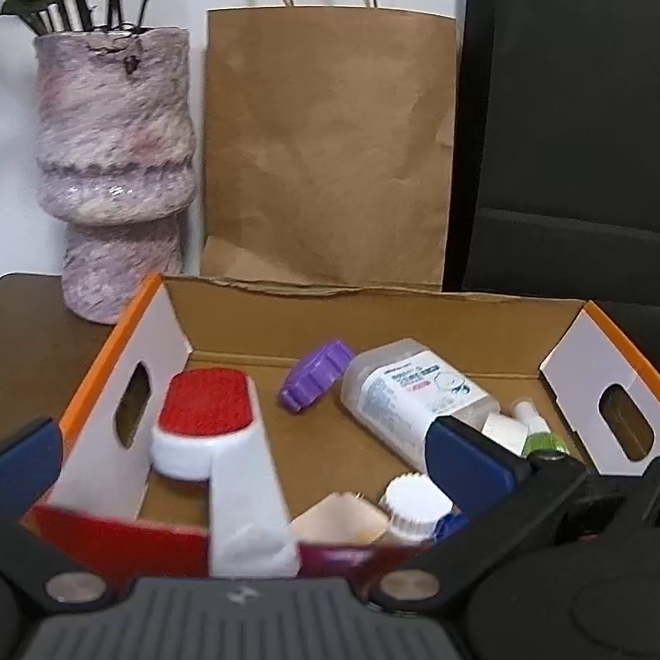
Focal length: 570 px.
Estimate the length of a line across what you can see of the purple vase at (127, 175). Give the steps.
True size ≈ 12.2 cm
Edges: (41, 177), (195, 174)
Size in the image = √((195 − 41)² + (177 − 174)²) = 154 px
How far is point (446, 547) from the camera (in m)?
0.067
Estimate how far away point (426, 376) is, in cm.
32.8
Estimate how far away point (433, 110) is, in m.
0.407
